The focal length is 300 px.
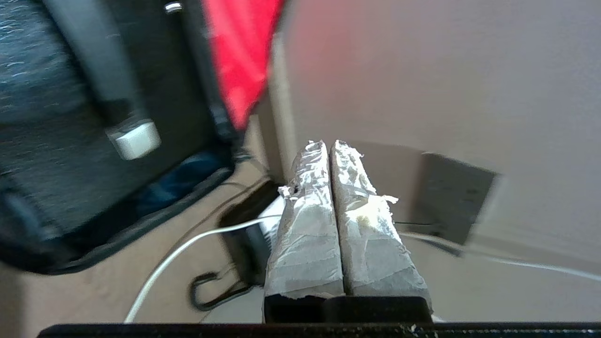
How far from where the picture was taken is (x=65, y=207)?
0.230m

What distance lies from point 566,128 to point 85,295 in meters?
0.619

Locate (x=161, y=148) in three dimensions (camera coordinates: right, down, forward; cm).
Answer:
(-13.1, -2.0, 28.0)

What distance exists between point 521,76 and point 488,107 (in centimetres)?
4.5

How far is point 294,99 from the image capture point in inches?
20.88

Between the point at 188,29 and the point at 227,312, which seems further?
the point at 227,312

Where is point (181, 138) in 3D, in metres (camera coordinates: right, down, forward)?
(-0.118, -0.030, 0.295)

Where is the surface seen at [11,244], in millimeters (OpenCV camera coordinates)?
(-202, 52, 208)

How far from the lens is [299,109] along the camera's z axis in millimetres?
537

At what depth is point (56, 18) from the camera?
189 millimetres

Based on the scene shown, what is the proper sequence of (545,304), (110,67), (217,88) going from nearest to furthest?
(110,67) → (217,88) → (545,304)

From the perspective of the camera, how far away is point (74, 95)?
0.692 ft

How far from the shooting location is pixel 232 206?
62.6cm

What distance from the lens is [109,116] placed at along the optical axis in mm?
233

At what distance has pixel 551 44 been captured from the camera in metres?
0.268

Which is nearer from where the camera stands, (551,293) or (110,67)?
(110,67)

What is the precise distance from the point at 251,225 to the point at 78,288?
0.278 metres

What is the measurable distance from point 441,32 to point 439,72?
0.147 ft

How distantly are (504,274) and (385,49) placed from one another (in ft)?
1.206

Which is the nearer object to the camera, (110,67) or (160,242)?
(110,67)

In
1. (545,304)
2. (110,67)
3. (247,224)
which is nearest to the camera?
(110,67)

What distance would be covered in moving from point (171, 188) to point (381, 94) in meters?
0.290

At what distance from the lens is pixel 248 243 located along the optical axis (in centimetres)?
61.2
